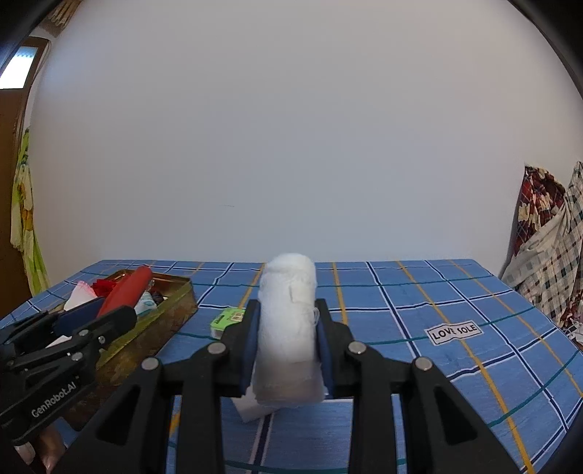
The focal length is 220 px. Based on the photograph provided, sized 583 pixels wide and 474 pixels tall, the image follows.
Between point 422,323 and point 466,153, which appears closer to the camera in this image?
point 422,323

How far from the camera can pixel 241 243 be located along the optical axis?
1.695 ft

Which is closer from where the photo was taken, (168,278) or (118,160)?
(168,278)

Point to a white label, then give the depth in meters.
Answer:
(454,332), 0.239 meters

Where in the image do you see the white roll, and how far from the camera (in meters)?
(288, 328), 0.105 meters

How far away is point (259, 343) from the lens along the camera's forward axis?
0.337ft

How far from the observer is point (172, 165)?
1.498ft

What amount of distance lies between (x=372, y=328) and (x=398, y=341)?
0.145 ft

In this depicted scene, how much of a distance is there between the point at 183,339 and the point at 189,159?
0.380 meters

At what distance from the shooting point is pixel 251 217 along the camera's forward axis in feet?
1.616

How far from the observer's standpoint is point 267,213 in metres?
0.489

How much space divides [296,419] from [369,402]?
15.4 centimetres

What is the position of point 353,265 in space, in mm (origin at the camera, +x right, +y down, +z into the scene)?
(153, 35, 501)

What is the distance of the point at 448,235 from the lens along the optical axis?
0.490m

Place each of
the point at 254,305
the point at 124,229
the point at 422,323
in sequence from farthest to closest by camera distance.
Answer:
the point at 124,229, the point at 422,323, the point at 254,305

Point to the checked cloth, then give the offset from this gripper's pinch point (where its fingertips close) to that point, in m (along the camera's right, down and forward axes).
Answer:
(419,292), offset (0.247, 0.042, 0.233)

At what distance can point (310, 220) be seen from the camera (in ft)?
1.627

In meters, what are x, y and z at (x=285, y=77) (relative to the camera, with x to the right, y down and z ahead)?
(-0.003, -0.364, 0.371)

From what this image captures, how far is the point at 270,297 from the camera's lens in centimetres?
11.9

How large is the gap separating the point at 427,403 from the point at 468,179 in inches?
25.05
